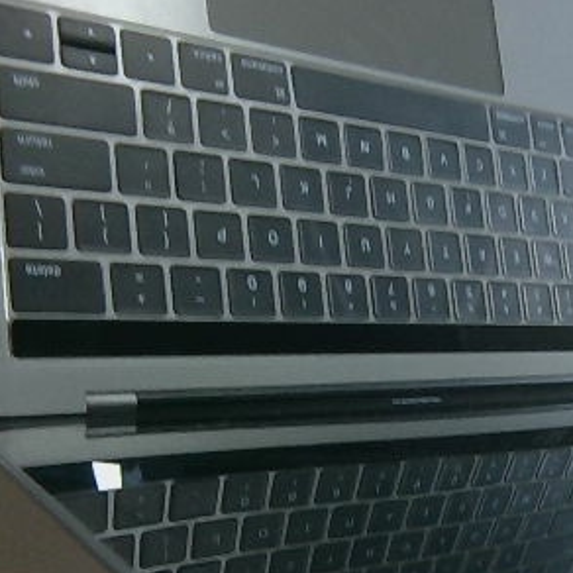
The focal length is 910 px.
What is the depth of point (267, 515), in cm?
19.9
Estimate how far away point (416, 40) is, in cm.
36.8
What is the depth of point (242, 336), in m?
0.299
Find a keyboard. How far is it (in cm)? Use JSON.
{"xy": [191, 181], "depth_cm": 29.7}
